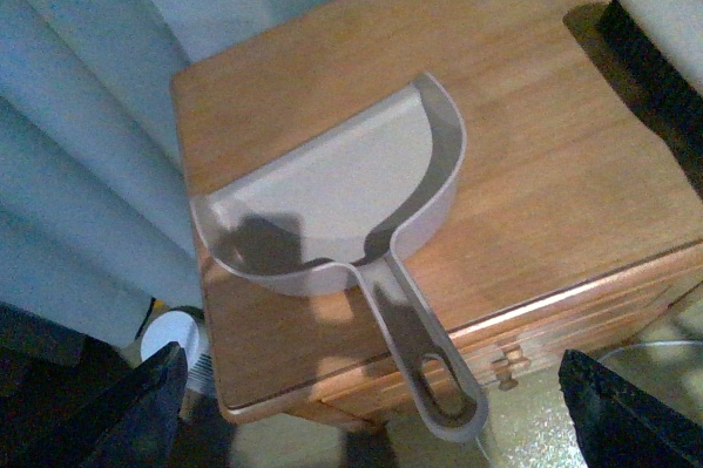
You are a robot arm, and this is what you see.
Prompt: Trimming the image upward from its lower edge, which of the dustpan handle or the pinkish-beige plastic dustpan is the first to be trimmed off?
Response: the dustpan handle

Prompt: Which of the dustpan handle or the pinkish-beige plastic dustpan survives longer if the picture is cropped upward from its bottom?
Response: the pinkish-beige plastic dustpan

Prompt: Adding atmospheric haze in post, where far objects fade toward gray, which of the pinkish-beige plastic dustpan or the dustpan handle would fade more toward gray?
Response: the pinkish-beige plastic dustpan

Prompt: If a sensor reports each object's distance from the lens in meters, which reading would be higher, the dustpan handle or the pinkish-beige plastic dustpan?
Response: the pinkish-beige plastic dustpan

